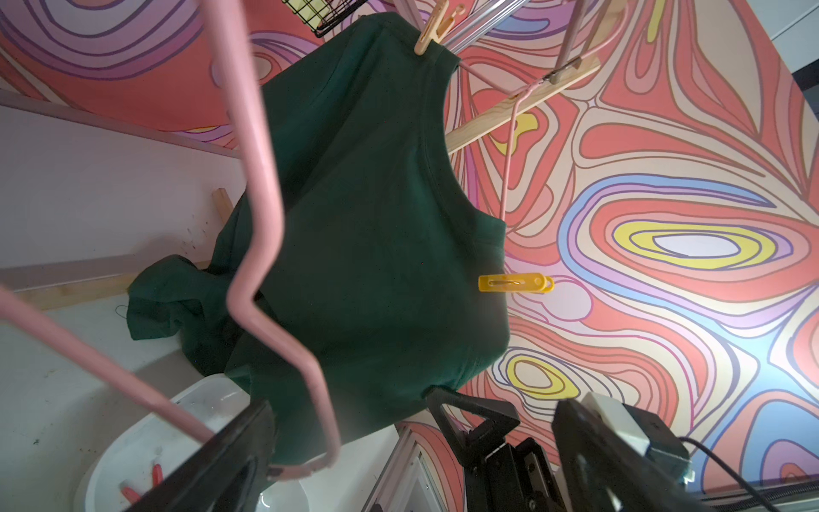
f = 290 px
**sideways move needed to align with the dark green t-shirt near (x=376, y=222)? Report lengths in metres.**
0.037 metres left, more or less.

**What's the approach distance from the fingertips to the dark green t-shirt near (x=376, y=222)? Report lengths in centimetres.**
22.4 centimetres more.

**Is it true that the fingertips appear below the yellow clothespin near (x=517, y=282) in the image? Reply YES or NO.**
YES.

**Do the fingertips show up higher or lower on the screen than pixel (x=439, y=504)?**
The fingertips are higher in the image.

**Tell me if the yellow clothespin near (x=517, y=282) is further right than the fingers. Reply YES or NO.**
YES

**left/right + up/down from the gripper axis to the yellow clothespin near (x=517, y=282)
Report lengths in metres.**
Go 0.081 metres right and 0.031 metres down.

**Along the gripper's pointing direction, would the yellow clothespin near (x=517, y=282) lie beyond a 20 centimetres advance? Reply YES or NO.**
NO

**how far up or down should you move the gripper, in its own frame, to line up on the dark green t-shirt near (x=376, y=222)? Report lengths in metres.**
Shift 0.024 metres down.

